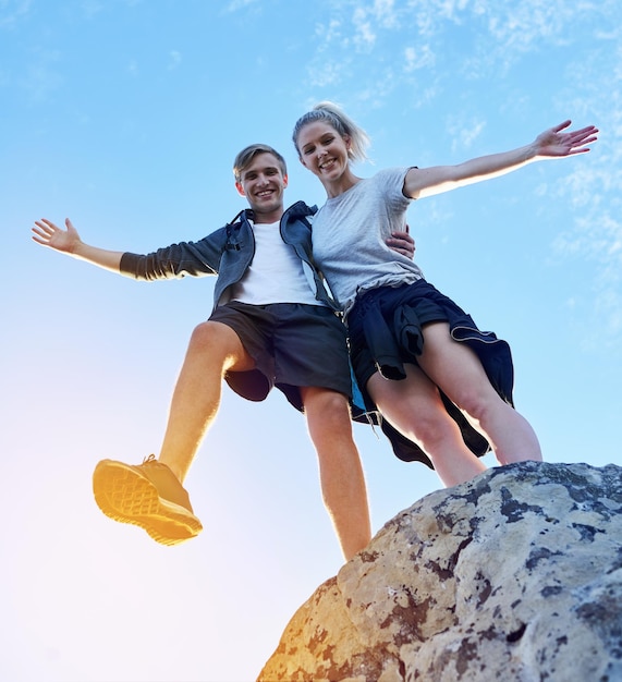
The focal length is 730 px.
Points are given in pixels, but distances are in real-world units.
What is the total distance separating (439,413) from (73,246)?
9.62ft

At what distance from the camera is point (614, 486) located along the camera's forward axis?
2.28 meters

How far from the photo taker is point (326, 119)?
15.9 feet

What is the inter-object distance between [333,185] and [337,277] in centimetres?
73

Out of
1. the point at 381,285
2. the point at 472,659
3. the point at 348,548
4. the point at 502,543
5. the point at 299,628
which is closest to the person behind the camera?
the point at 472,659

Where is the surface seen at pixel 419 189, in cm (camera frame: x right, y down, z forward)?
(65, -91, 438)

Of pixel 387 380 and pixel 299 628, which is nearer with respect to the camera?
pixel 299 628

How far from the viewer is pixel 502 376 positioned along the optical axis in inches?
141

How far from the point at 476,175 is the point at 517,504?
7.47 feet

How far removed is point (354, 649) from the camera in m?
2.20

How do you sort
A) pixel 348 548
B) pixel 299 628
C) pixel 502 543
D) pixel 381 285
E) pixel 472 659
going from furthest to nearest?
pixel 381 285 → pixel 348 548 → pixel 299 628 → pixel 502 543 → pixel 472 659

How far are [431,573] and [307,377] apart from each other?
195 cm

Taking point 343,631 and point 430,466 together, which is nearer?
point 343,631

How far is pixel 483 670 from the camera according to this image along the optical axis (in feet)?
5.53

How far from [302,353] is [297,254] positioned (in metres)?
0.85

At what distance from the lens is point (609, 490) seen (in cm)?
226

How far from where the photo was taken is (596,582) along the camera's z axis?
1713 mm

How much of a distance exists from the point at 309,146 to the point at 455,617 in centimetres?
348

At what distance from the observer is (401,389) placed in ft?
12.5

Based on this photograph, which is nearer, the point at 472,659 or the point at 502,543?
the point at 472,659

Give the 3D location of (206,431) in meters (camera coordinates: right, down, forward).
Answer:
(-0.53, 0.46, 3.68)

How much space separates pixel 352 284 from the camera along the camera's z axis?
14.4 ft

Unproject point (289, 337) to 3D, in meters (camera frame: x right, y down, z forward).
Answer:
(-0.13, -0.02, 4.27)
